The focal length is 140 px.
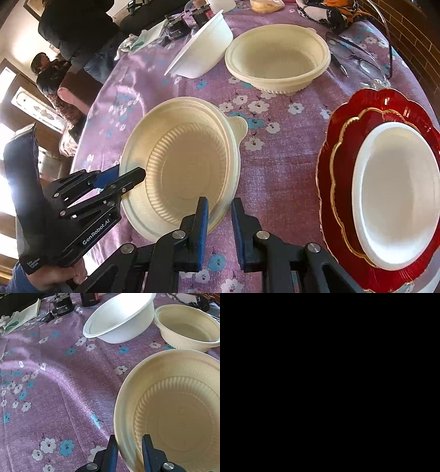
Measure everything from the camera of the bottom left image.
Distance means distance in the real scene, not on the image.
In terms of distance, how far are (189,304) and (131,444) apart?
43.5cm

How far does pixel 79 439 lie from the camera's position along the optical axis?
0.565 feet

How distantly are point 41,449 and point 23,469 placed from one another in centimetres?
4.8

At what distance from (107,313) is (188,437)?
0.929 ft

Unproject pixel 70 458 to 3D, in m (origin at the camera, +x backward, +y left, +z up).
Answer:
(-0.158, 0.053, -0.094)

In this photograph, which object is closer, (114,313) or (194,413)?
(194,413)

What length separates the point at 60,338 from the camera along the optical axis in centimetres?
31.1

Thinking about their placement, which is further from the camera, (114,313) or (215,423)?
(114,313)

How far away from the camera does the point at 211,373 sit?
13.0cm

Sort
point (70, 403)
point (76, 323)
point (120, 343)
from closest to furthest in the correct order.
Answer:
point (70, 403)
point (120, 343)
point (76, 323)

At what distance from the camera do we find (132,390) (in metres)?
0.135

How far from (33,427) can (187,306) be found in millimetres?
384

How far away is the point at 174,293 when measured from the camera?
356 millimetres

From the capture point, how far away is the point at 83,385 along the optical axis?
0.673 feet

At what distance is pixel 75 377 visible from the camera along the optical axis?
8.60 inches

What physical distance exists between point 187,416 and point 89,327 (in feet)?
0.776

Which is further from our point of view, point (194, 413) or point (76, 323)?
point (76, 323)

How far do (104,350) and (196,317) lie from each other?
22.1cm

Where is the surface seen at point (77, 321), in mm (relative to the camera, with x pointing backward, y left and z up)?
(-337, 86, 157)

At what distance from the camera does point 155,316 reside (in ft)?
0.749

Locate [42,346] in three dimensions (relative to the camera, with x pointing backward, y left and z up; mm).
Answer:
(-305, 162, 89)

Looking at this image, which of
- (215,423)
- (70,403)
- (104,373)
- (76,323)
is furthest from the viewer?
(76,323)

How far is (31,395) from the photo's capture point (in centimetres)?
23.1
